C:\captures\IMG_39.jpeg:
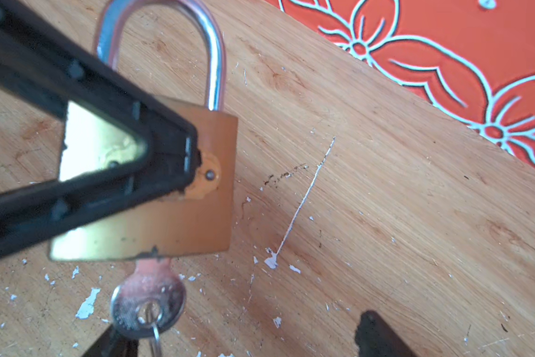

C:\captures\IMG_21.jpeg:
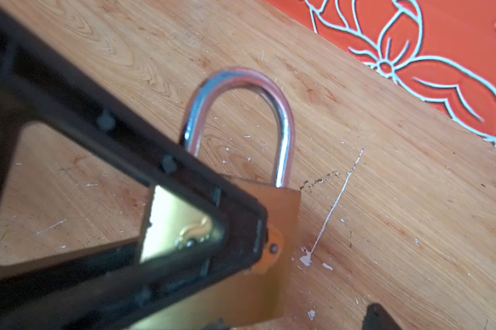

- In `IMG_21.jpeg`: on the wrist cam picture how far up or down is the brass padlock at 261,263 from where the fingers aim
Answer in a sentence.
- Move 2.3 centimeters up.
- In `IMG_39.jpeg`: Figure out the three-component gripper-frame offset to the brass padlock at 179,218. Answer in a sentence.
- I'd say 1.7 centimeters to the left, 3.4 centimeters up and 0.6 centimeters forward.
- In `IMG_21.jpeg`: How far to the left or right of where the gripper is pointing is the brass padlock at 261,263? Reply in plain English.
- Roughly 0.4 centimeters to the left for the brass padlock at 261,263.
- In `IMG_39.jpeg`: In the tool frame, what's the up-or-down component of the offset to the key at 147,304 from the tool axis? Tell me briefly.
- 1.5 centimeters up relative to the gripper axis.
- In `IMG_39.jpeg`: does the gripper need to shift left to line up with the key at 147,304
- yes
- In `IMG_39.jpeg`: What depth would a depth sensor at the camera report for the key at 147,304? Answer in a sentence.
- The depth is 8.4 centimeters.
